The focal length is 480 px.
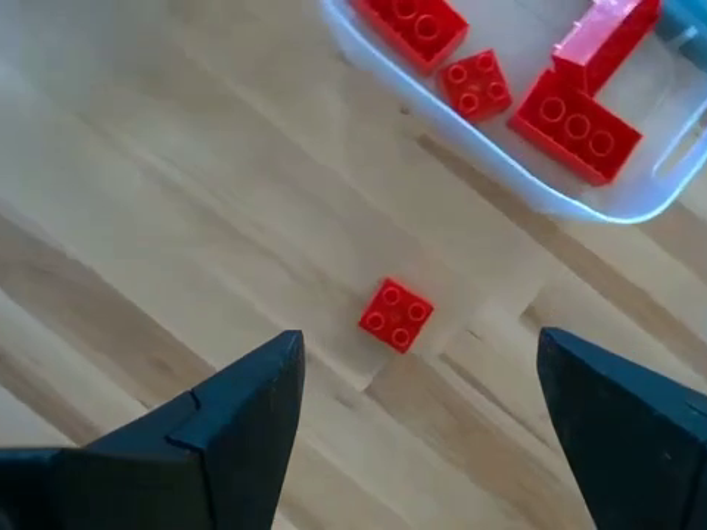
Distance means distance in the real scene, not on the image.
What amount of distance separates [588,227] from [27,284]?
12.99 inches

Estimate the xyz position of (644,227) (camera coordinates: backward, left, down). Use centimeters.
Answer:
(-27.1, -17.2, -2.2)

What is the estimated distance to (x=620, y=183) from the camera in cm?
27.1

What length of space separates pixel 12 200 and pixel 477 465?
313mm

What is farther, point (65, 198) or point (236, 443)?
point (65, 198)

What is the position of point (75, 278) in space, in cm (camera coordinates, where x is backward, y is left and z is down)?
(-28.6, 16.1, 0.8)

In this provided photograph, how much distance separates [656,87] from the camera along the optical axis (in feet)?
0.879

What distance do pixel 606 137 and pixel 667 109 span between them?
0.201 ft

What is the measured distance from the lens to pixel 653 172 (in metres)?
0.271

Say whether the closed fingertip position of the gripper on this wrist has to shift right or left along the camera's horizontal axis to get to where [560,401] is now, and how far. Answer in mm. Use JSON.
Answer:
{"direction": "right", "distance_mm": 24}

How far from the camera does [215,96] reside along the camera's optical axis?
282mm

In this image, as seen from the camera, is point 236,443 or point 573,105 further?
point 573,105

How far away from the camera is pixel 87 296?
0.938ft

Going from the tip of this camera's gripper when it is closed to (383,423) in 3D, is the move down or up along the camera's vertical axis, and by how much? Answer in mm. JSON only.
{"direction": "down", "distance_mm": 74}

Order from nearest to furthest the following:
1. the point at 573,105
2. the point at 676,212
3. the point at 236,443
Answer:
the point at 236,443 → the point at 573,105 → the point at 676,212

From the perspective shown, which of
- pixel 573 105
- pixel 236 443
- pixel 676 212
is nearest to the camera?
pixel 236 443

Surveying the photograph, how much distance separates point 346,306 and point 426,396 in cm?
7.0

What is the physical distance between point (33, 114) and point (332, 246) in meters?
0.190

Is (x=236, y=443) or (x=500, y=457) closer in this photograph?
(x=236, y=443)

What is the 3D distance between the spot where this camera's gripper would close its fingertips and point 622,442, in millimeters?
45

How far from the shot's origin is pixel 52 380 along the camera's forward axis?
0.287m

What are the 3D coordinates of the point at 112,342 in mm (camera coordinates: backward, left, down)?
(-285, 140, 45)

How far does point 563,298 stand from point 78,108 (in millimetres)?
304

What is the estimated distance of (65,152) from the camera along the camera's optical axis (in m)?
0.286

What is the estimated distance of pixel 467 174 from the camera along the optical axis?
0.276 m

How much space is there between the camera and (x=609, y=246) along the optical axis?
0.893 ft

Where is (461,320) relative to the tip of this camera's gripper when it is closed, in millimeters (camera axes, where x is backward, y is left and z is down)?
(-168, -47, 13)
